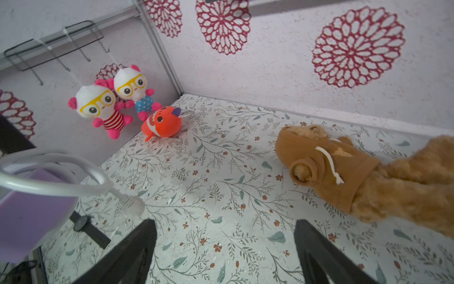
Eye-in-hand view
> From the brown plush toy located at (407, 188) to the orange plush fish located at (163, 123): what is the 3D move in camera-relative left/right, up/down and forward/back? Answer in centimetres. Round it. Use signs: + is left and down and forward.
(+47, -11, +33)
> Does the orange plush fish have a width smaller than 20 cm?
yep
